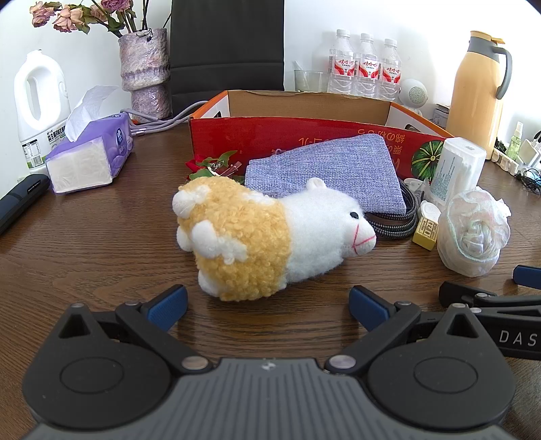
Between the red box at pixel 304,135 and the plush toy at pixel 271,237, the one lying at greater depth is the red box.
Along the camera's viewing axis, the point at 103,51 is 474 mm out.
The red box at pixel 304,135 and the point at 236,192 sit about 143 mm from each other.
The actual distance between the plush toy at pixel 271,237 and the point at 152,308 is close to 67 mm.
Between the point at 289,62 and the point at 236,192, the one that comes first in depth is the point at 236,192.
